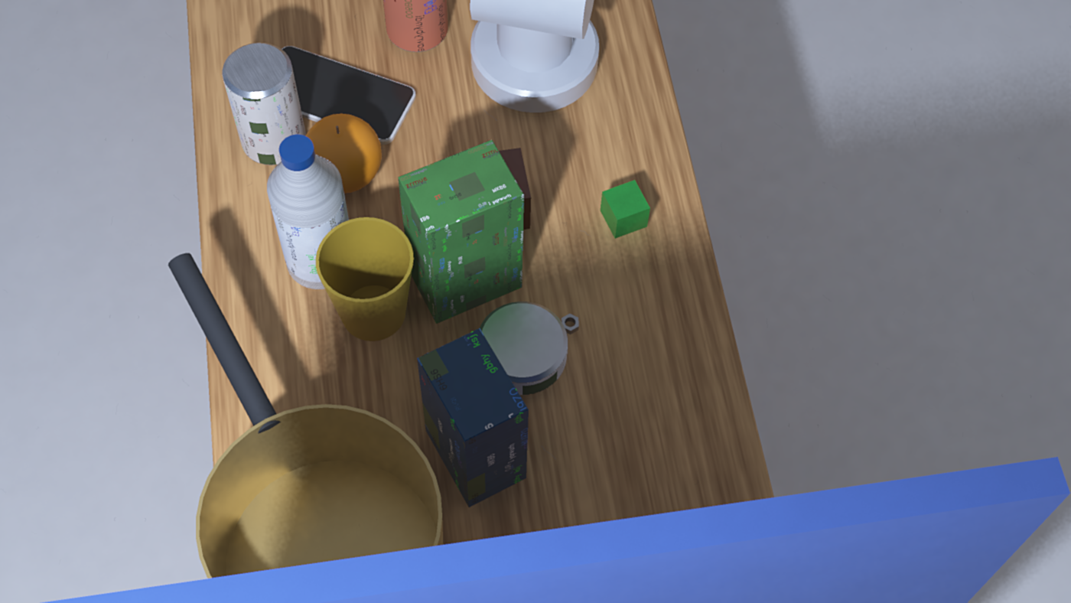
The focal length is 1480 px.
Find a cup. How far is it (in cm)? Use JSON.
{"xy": [366, 274], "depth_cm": 141.5}
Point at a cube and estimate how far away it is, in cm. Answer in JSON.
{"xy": [624, 209], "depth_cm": 144.0}
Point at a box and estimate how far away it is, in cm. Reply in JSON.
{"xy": [474, 416], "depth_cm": 120.4}
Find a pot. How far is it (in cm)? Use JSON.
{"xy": [304, 474], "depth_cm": 133.8}
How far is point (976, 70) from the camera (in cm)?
232.2
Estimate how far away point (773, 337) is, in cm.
209.2
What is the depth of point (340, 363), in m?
1.40
